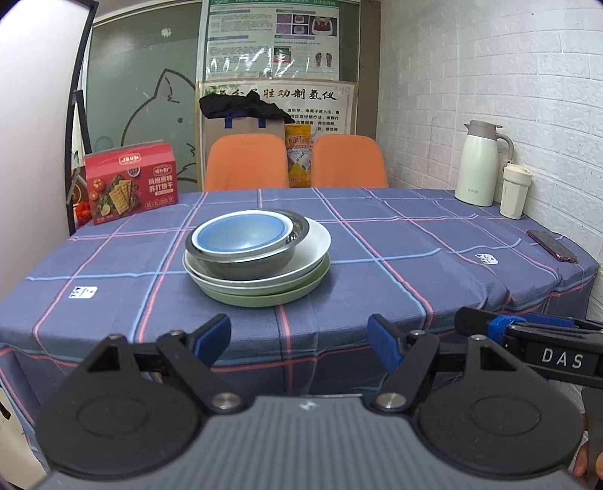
When the spot at 282,118 and the spot at 333,202 are compared by distance to the camera, the closer is the spot at 333,202.
Comparing how far the spot at 241,373 and the spot at 429,35 are from the camera, the farther is the spot at 429,35.
From the lens, the spot at 111,271 is about 324 mm away.
The spot at 293,165 lies at roughly 1502 mm from the camera.
In this image, the depth of the spot at 390,174 is roughly 1502 mm.
The direct distance between the spot at 429,35 and the spot at 390,174 works out to 810 mm.
